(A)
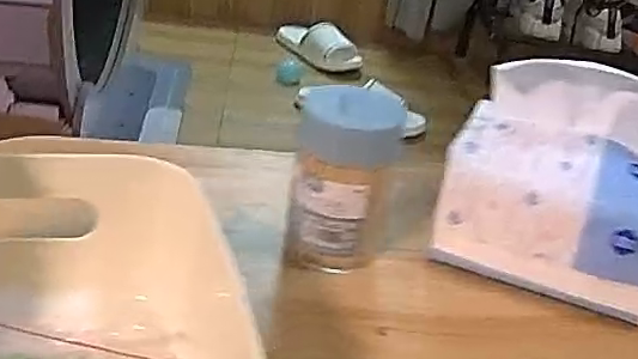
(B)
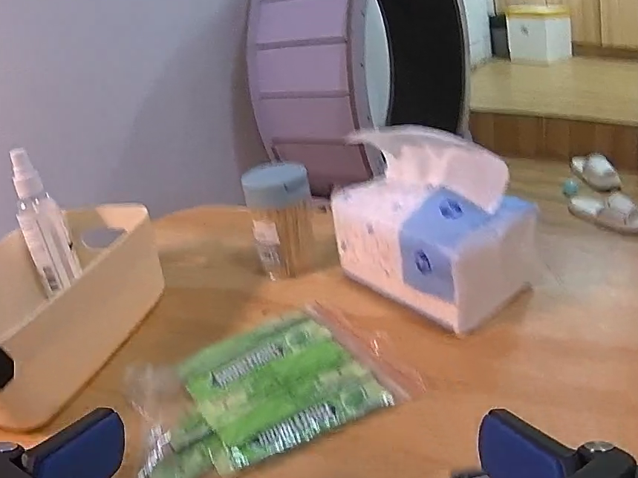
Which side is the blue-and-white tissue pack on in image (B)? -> right
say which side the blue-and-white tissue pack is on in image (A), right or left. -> right
